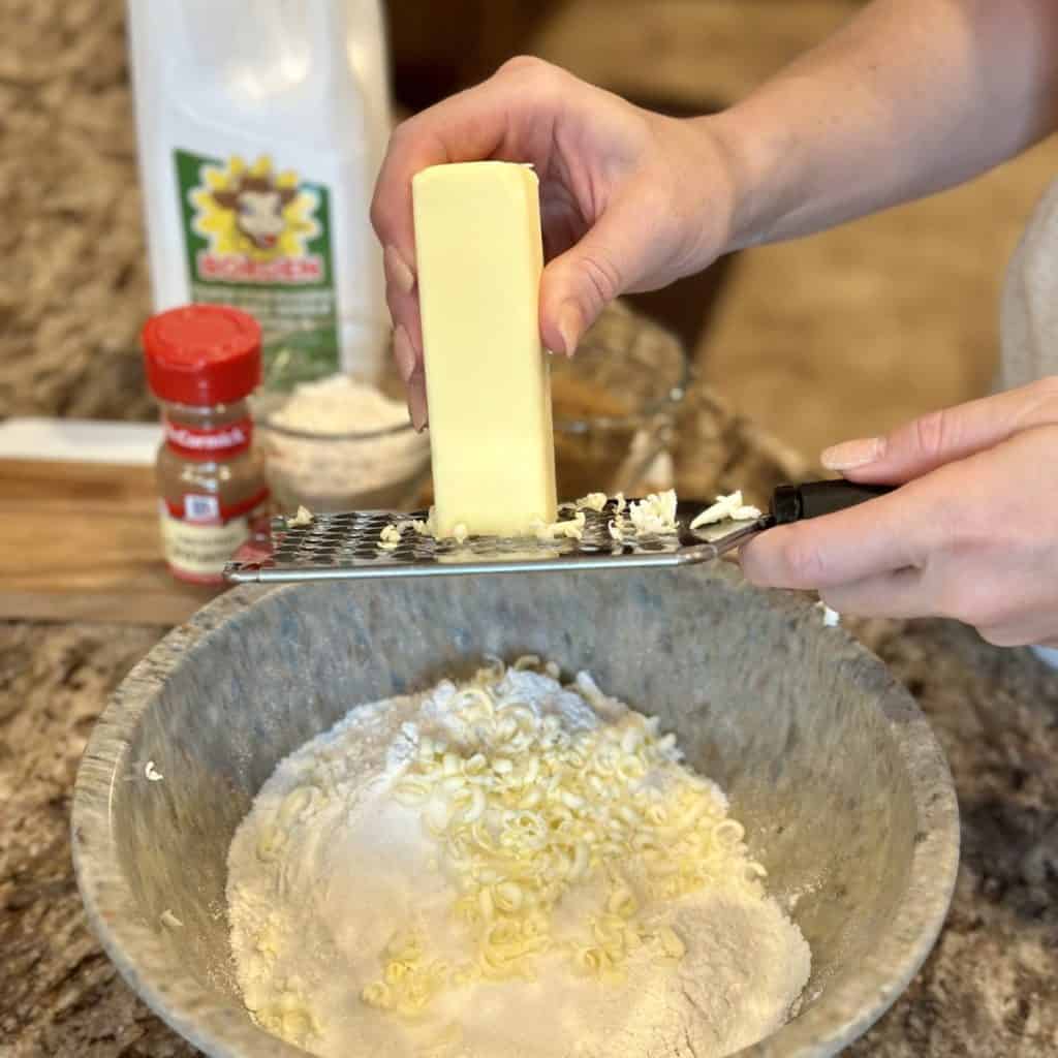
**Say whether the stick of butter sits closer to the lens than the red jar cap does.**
yes

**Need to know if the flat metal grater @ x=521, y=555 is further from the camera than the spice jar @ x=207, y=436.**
no

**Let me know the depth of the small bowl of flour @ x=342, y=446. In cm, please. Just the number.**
77.6

